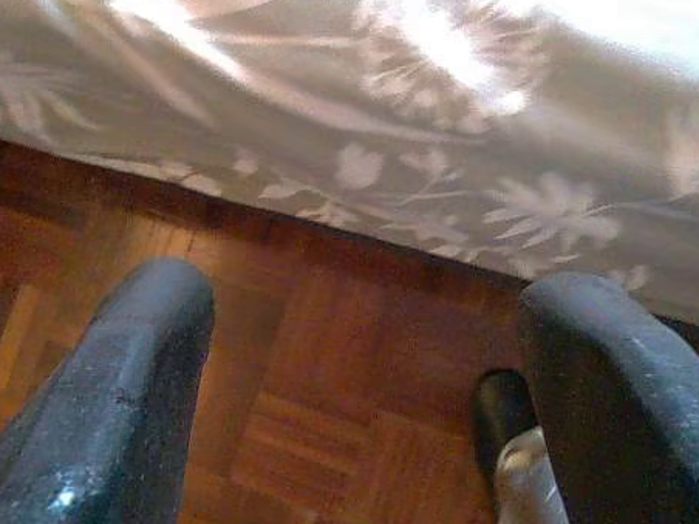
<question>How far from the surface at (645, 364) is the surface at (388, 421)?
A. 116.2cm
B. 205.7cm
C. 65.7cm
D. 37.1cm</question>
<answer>C.</answer>
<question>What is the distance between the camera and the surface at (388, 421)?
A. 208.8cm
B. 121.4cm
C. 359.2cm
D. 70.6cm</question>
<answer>D.</answer>
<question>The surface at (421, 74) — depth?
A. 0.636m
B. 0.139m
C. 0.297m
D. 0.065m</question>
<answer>C.</answer>
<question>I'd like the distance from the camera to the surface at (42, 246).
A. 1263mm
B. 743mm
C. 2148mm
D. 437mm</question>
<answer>B.</answer>
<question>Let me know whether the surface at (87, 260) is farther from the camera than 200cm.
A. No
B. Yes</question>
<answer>A.</answer>
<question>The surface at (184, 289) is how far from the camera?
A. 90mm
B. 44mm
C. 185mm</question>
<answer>A.</answer>
